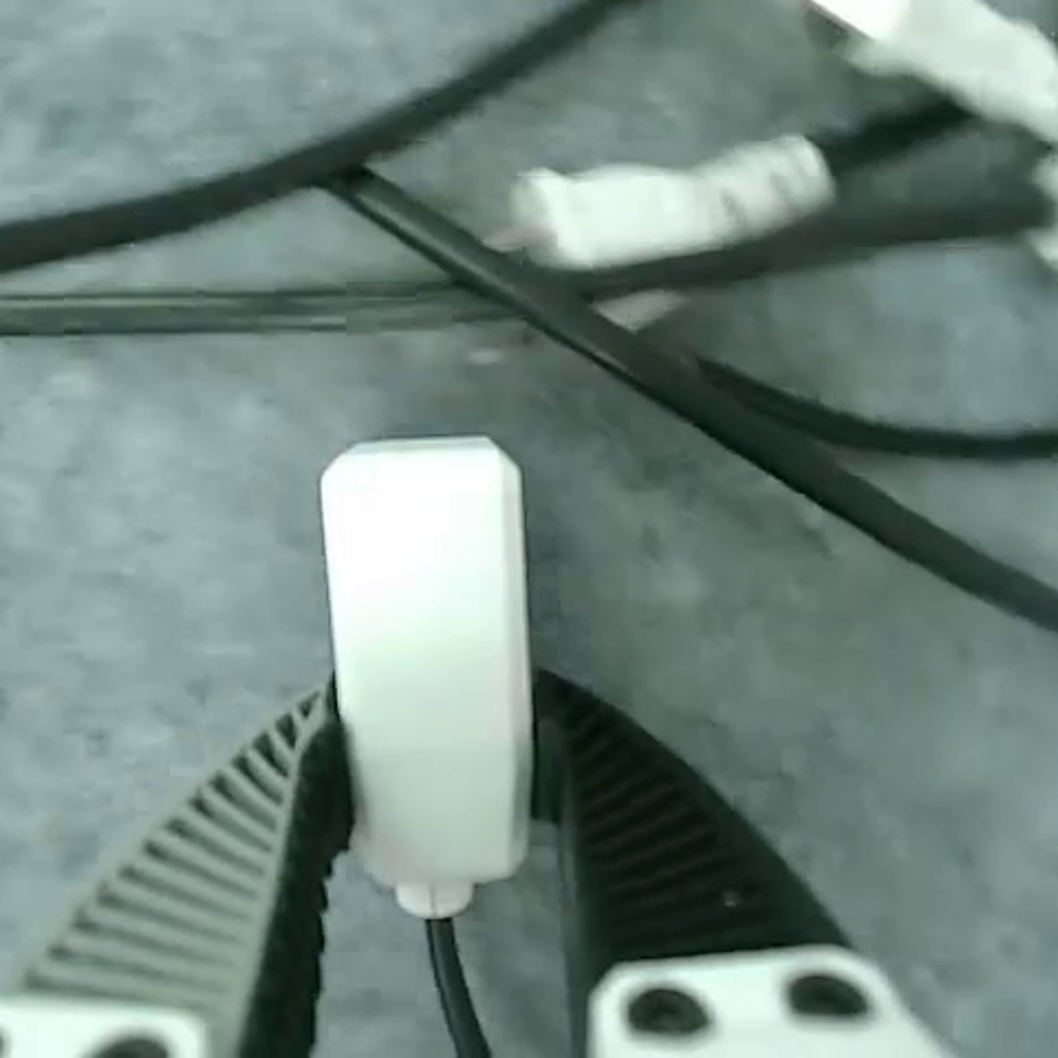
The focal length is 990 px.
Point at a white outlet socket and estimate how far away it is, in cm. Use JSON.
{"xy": [419, 574], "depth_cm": 10.8}
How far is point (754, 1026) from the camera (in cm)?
7.2
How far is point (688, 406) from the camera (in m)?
0.12
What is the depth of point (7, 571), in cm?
12.9
